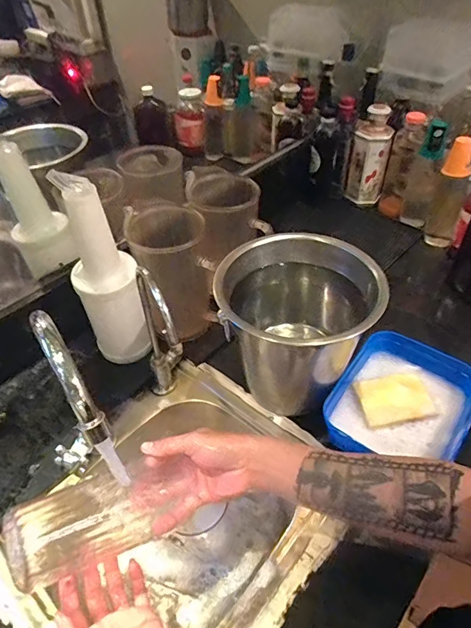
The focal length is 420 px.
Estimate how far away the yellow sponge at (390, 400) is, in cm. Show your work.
Edge pixels: (360, 407), (429, 392)
Physical size ≈ 10.1 cm
Apparent size = √((429 − 360)² + (407 − 392)²) = 71 px
Distance = focal length × physical size / apparent size = 420 × 10.1 / 71 = 59.7 cm
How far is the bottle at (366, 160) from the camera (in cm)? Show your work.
Edge pixels: (380, 103), (358, 205)
Physical size ≈ 24.8 cm
Apparent size = √((380 − 358)² + (205 − 103)²) = 104 px
Distance = focal length × physical size / apparent size = 420 × 24.8 / 104 = 100.2 cm
